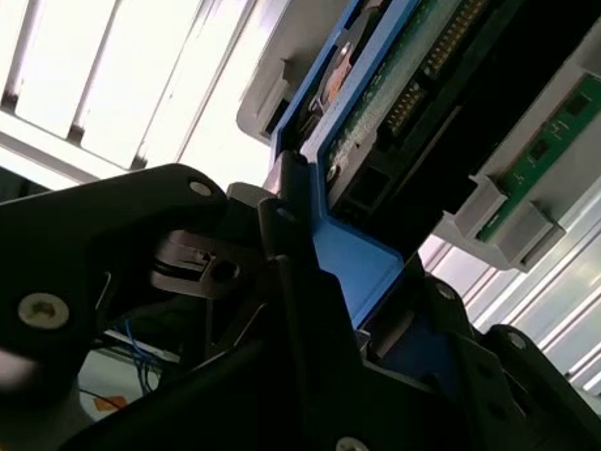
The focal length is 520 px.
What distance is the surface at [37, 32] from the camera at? approximately 28.0 centimeters
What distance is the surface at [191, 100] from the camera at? approximately 29.8 centimeters
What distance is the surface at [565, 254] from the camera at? approximately 34.6 centimeters
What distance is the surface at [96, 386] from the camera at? approximately 135.2 centimeters
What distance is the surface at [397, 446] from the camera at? approximately 6.8 centimeters
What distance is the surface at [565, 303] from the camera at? approximately 36.6 centimeters
